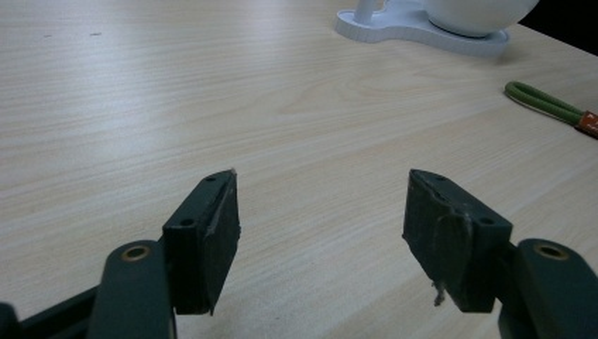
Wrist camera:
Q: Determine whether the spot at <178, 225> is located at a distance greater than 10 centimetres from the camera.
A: No.
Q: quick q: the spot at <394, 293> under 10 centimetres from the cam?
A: No.
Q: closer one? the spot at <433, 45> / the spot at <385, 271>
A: The spot at <385, 271>.
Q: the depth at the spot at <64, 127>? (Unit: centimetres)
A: 17.0 centimetres.
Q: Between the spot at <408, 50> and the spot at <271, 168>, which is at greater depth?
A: The spot at <408, 50>.
